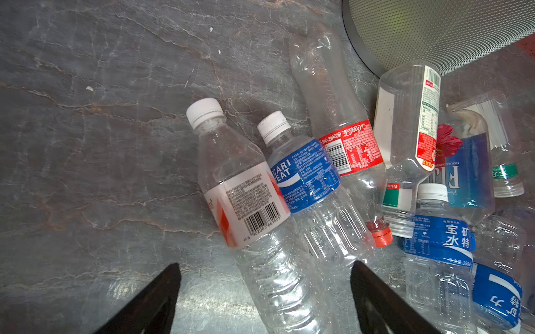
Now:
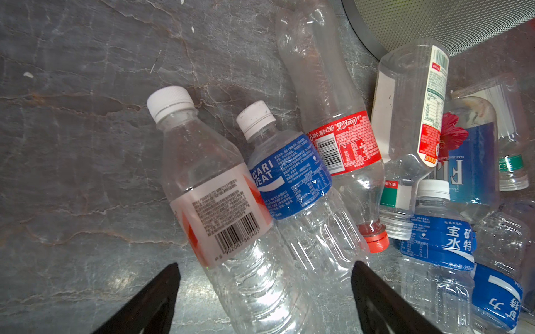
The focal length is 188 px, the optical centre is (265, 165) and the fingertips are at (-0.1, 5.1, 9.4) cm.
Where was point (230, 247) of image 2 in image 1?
[256, 230]
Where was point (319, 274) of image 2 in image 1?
[330, 262]
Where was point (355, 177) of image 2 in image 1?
[360, 177]
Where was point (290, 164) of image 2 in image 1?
[305, 162]
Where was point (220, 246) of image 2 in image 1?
[248, 229]
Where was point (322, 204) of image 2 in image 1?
[332, 198]
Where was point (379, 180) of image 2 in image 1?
[382, 180]
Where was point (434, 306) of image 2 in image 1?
[437, 300]
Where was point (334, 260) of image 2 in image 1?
[344, 248]
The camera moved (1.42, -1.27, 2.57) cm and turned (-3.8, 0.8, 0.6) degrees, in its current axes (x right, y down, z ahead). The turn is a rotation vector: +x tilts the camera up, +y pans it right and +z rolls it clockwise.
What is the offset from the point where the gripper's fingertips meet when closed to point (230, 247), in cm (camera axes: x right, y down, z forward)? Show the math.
Match in image 1: (256, 230)
Lens distortion: small
Corrected for the turn = (256, 230) rotated by (3.8, -0.8, -0.6) degrees = (254, 216)
Shift in y = 216 - 247 = -31 px
Pixels from centre = 216 - 165 = 51 px
Depth = (focal length * move down - pixels from centre * move ahead) / shift = (188 * (-1.27) - 51 * 2.57) / (-31) = (-238.76 - 131.07) / (-31) = -369.83 / (-31) = 11.9 cm
Right of the camera ~ -2.2 cm
Down from the camera ~ 4.8 cm
Offset = (right, down, depth) - fingertips = (-2.2, 4.8, 11.9) - (-0.1, 5.1, 9.4) = (-2.1, -0.3, 2.5) cm
Would closing now pinch that exact spot? no
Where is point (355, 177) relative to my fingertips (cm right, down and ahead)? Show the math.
Match in image 1: (360, 177)
Lens distortion: small
Corrected for the turn = (360, 177) rotated by (3.8, -0.8, -0.6) degrees = (357, 164)
Shift in y = 164 - 177 = -13 px
Pixels from centre = 164 - 165 = -1 px
Depth = (focal length * move down - pixels from centre * move ahead) / shift = (188 * (-1.27) - (-1) * 2.57) / (-13) = (-238.76 - (-2.57)) / (-13) = -236.19 / (-13) = 18.2 cm
Right of the camera = (x - centre x) * depth / focal length = (355 - 265) * 18.2 / 188 = 8.7 cm
Down from the camera = (y - centre y) * depth / focal length = (177 - 165) * 18.2 / 188 = 1.2 cm
Offset = (right, down, depth) - fingertips = (8.7, 1.2, 18.2) - (-0.1, 5.1, 9.4) = (8.8, -3.9, 8.8) cm
Would closing now pinch that exact spot? no
